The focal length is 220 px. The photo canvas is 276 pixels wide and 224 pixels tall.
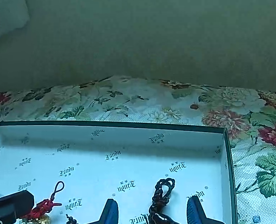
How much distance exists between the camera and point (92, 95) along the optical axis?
38.2 centimetres

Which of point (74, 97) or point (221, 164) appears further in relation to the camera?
point (74, 97)

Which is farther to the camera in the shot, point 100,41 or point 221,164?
point 100,41

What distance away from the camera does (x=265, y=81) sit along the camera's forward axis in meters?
0.43

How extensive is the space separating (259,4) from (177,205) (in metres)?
0.40

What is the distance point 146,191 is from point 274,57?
1.318 feet

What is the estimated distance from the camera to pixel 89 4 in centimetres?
41.1

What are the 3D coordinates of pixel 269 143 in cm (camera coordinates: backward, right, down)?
(-26.1, 18.1, 3.8)

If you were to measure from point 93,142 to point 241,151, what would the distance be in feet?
0.61

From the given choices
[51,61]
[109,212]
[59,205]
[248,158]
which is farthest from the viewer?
[51,61]

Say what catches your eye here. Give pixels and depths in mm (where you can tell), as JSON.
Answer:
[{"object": "shallow white box", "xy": [115, 133], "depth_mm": 257}, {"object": "black cord pendant", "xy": [165, 222]}, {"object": "red knot", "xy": [40, 209], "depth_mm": 182}, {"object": "pale padded backrest", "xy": [185, 19], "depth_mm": 402}]

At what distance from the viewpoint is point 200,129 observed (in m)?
0.23

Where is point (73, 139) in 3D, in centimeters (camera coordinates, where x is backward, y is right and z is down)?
(-27.5, -8.4, 3.3)

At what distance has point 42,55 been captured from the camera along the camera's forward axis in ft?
1.57

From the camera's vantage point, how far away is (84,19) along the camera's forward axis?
1.411 feet

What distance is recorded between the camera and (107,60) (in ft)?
1.56

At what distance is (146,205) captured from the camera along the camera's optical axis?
0.644 ft

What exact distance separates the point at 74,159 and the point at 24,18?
1.103ft
